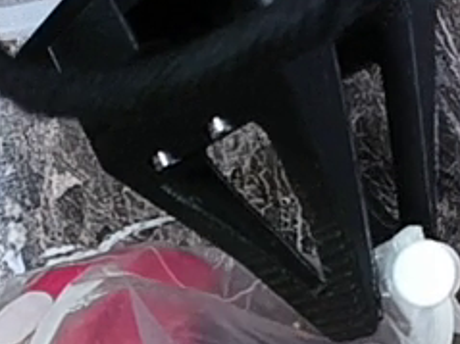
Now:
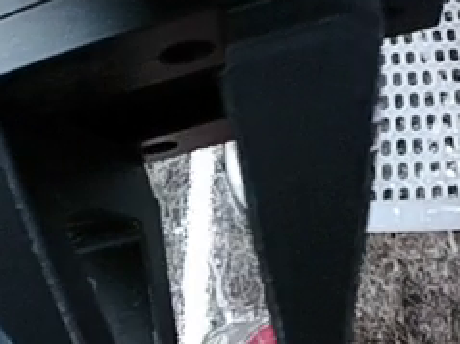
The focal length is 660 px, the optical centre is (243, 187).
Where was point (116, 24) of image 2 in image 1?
moved
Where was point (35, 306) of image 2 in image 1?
moved
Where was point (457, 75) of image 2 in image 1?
out of view
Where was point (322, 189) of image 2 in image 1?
moved
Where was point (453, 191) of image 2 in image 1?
hidden
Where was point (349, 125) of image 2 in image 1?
moved
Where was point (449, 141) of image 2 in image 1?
out of view
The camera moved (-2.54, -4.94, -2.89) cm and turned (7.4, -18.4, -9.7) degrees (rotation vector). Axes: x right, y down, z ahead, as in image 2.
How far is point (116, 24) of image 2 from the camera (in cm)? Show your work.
Same point in image 1: it moved, so can't triangulate
Depth ≈ 8.0 cm
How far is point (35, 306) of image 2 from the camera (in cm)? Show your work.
Same point in image 1: it moved, so can't triangulate
Depth ≈ 8.9 cm
